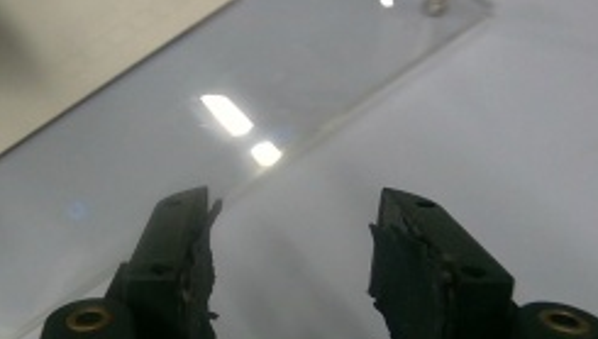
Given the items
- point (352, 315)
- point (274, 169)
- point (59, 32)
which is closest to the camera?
point (352, 315)

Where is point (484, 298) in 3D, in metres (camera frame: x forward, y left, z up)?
(0.073, -0.025, -0.017)

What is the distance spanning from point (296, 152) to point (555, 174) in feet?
0.264

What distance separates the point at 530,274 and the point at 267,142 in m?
0.087

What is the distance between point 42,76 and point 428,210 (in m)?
0.151

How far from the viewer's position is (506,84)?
0.630 feet

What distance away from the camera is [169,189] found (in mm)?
164

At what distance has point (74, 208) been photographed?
15.9 cm

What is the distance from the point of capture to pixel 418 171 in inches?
6.79

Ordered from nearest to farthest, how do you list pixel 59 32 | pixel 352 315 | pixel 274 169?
pixel 352 315 < pixel 274 169 < pixel 59 32

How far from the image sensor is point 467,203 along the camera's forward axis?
0.548ft

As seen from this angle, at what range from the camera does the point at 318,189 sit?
6.57 inches

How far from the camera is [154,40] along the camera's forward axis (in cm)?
19.6

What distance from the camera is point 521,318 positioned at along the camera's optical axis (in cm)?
7.1

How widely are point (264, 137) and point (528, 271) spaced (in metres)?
0.088

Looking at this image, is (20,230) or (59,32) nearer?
(20,230)

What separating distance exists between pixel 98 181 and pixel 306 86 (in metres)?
0.077

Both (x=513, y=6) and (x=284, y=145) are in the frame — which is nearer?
(x=284, y=145)

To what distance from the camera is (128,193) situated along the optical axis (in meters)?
0.162

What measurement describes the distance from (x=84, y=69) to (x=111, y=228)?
0.065m

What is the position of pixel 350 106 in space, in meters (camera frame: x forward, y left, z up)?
(0.184, -0.017, 0.021)

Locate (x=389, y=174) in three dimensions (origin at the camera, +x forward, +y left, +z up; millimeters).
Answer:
(171, -28, -2)
